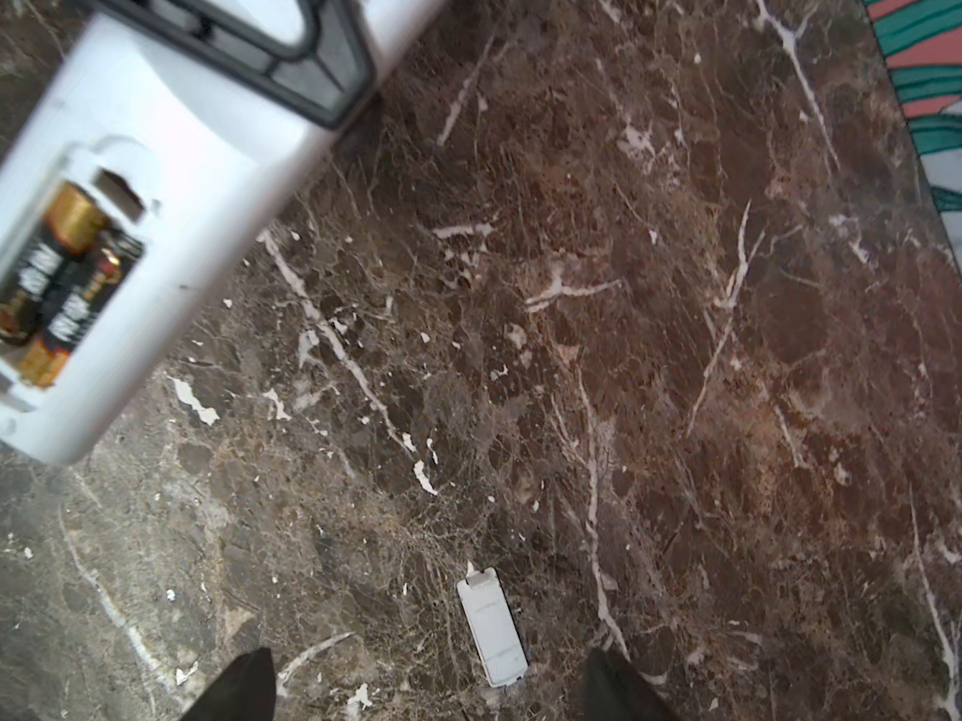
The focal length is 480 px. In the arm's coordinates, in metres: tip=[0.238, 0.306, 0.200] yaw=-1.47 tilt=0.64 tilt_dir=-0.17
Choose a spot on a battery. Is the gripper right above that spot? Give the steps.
Battery: pixel (74, 218)
Going straight down, the gripper lands at: (357, 548)
Offset right in the picture ≈ -0.076 m
Offset up in the picture ≈ 0.092 m
Picture right, in the arm's axes = (cos(yaw), sin(yaw)) = (cos(-1.47), sin(-1.47)) = (0.101, -0.995)
Picture up, in the arm's axes = (-sin(yaw), cos(yaw)) = (0.995, 0.101)
Move = offset right · picture right + offset up · picture up = -0.076 · (0.101, -0.995) + 0.092 · (0.995, 0.101) = (0.084, 0.085) m
Target = tip + move = (0.238, 0.306) + (0.084, 0.085) = (0.322, 0.391) m
Length of the move = √(0.084² + 0.085²) = 0.120 m
Lined up (within 0.02 m)? 0.120 ≥ 0.02, so no
